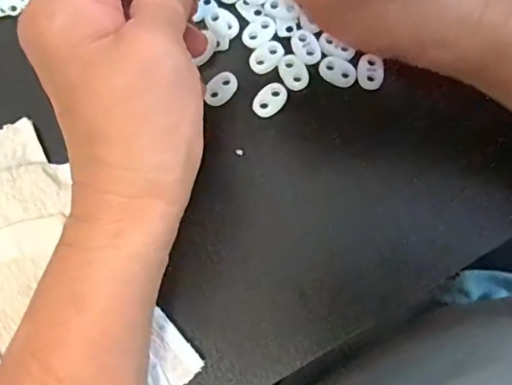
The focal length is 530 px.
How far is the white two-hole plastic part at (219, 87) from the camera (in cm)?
31.4
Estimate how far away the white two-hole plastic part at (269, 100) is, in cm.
31.1
